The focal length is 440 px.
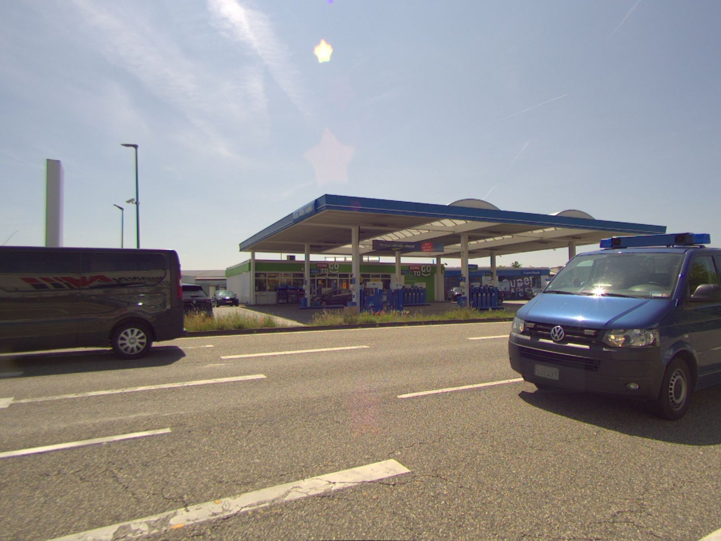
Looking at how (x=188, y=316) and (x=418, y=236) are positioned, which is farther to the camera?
(x=418, y=236)

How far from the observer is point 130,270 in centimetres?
799

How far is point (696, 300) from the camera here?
5.22m

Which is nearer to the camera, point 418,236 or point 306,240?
point 418,236

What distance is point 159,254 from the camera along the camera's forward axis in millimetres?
8208

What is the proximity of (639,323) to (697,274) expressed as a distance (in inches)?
69.5

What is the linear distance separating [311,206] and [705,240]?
58.4 ft

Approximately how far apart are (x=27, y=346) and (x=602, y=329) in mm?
9148

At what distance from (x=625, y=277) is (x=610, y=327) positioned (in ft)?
6.82

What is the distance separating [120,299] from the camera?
782 centimetres

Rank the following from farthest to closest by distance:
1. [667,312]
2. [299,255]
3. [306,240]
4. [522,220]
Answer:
[299,255] → [306,240] → [522,220] → [667,312]

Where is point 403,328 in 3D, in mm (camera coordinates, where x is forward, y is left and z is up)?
(11457, -1126, -1442)

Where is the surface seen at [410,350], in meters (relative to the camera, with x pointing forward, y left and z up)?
(8.25, -0.92, -1.43)

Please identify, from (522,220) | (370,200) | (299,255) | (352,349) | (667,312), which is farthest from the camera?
(299,255)

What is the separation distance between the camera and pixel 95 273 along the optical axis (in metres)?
7.64

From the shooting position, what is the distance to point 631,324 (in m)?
5.33

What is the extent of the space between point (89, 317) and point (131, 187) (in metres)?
15.6

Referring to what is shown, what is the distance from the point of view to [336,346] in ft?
28.4

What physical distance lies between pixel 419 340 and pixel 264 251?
32.0m

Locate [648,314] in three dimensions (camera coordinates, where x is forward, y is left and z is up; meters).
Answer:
(5.14, -3.35, -0.49)

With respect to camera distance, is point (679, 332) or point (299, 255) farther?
point (299, 255)

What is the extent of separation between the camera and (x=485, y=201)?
82.2 ft

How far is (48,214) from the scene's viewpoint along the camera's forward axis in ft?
36.2
